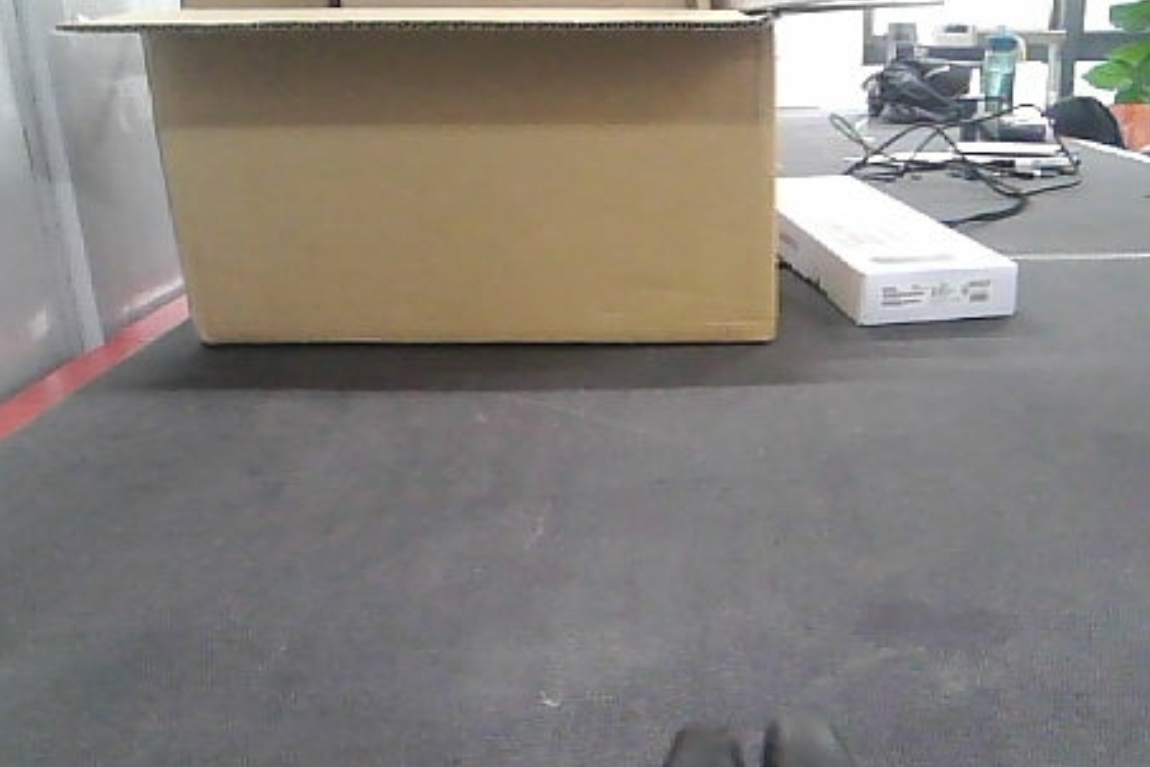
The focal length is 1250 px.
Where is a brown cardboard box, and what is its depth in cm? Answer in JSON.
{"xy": [473, 173], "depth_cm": 92.2}
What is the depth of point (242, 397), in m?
0.864
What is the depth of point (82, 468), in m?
0.734
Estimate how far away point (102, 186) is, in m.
1.065
